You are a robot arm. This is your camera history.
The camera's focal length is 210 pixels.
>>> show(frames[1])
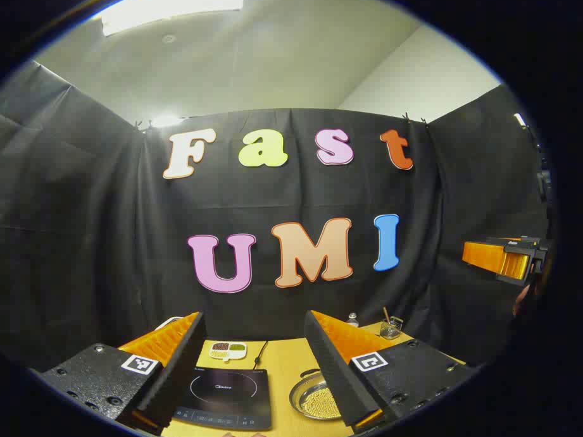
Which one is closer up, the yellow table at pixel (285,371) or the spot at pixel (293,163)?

the yellow table at pixel (285,371)

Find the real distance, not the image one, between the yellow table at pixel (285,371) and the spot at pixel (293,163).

roughly 987 mm

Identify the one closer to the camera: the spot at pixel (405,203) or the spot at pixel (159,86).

the spot at pixel (405,203)

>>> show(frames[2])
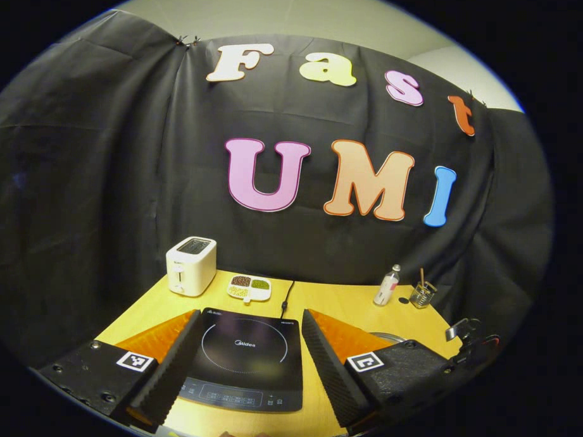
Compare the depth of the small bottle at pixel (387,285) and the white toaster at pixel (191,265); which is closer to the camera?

the white toaster

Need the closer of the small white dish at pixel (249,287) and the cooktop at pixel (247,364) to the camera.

the cooktop

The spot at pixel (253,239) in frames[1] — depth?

roughly 817 mm

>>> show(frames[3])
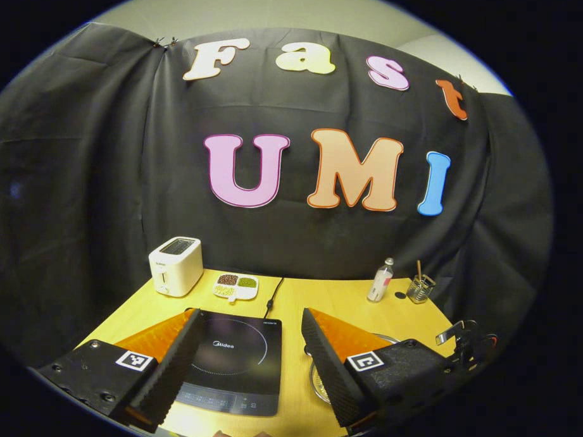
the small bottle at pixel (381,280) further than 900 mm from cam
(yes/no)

no

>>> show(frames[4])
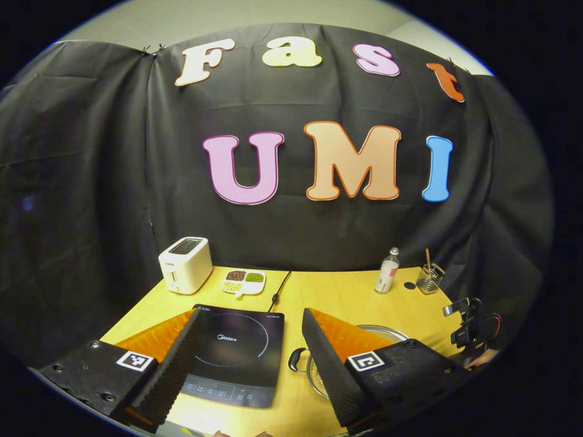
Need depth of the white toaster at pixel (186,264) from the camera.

roughly 554 mm

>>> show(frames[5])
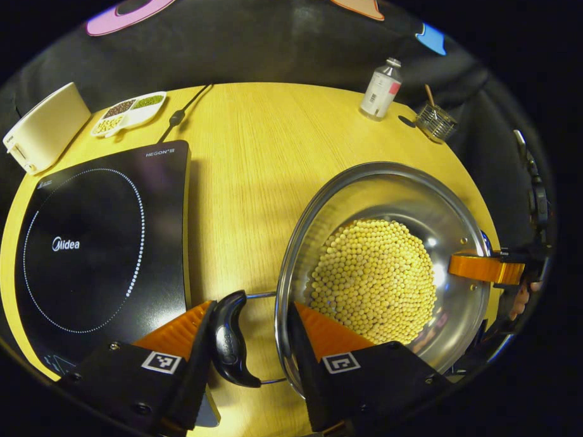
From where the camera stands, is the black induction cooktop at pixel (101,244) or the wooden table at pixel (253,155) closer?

the black induction cooktop

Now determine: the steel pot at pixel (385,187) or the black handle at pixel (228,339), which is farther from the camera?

the steel pot

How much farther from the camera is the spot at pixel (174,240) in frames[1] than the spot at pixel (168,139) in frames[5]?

551 mm

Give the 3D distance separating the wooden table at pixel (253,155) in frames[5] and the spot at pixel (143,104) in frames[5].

roughly 297 mm

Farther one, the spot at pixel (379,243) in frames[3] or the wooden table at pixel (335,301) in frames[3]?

the spot at pixel (379,243) in frames[3]

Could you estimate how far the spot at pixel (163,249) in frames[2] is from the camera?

roughly 723 mm

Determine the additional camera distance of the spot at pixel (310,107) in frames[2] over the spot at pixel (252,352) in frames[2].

roughly 292 mm

